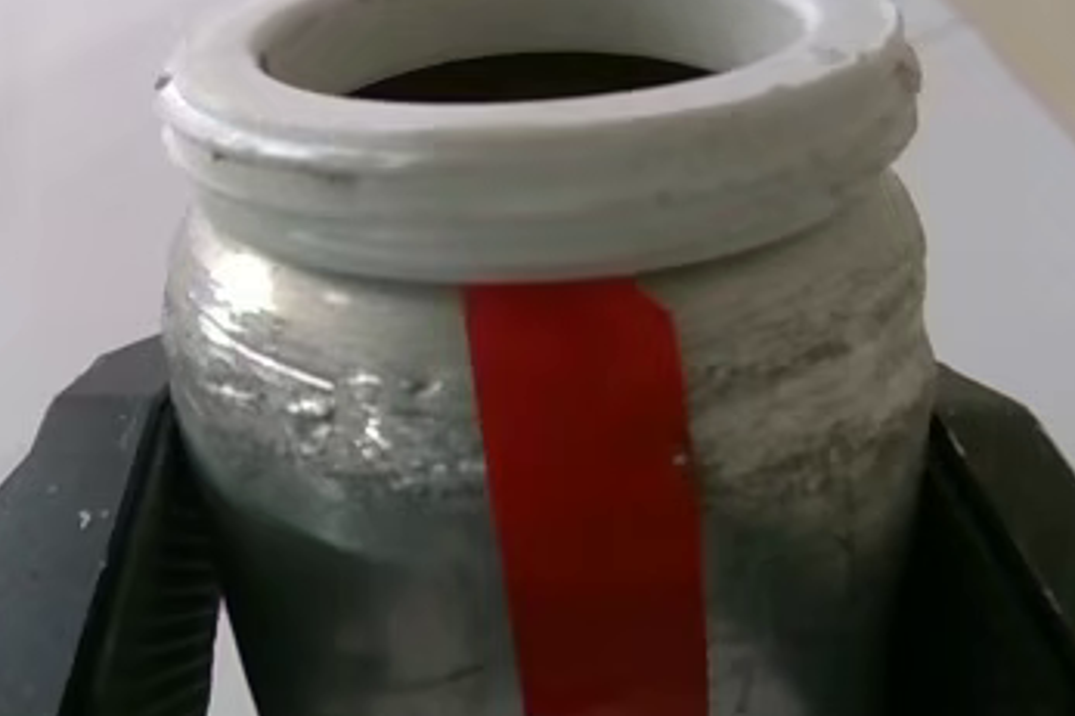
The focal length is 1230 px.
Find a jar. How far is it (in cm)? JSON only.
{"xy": [552, 367], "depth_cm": 5.9}
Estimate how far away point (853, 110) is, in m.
0.061
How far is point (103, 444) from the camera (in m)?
0.074
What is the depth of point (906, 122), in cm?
6.5
